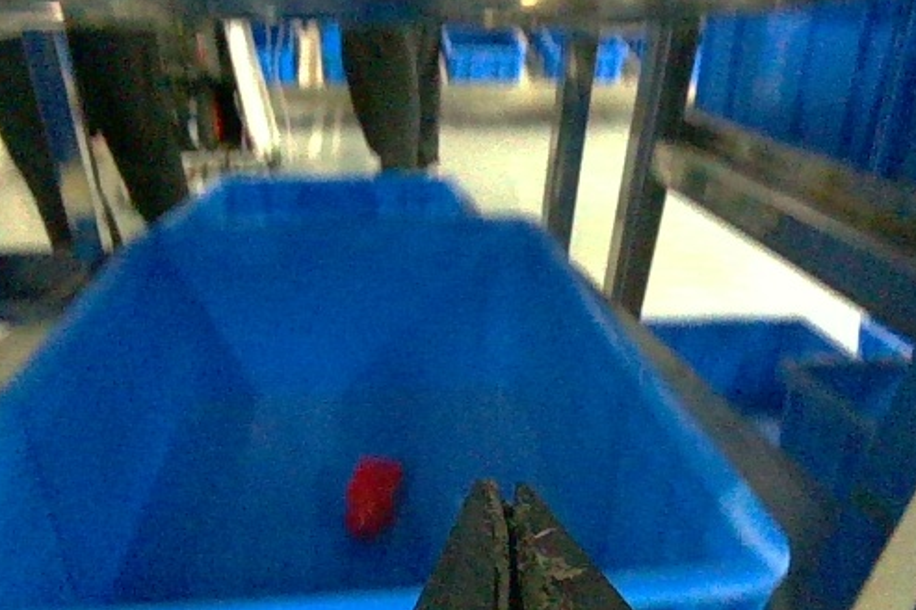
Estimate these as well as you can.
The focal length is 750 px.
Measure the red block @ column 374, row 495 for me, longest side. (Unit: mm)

~63 mm

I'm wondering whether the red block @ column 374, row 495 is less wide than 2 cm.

no

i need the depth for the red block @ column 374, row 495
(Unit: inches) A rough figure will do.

~20 in

